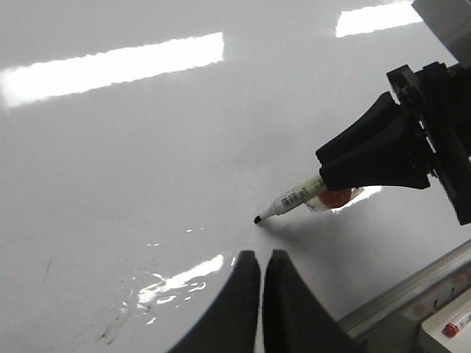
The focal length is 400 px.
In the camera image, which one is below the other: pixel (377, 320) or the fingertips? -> pixel (377, 320)
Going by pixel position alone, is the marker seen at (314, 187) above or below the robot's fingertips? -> above
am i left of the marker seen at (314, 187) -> yep
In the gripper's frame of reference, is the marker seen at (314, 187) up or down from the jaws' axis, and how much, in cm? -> down: 4.9cm
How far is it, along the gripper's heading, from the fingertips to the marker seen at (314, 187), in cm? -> around 17.7cm
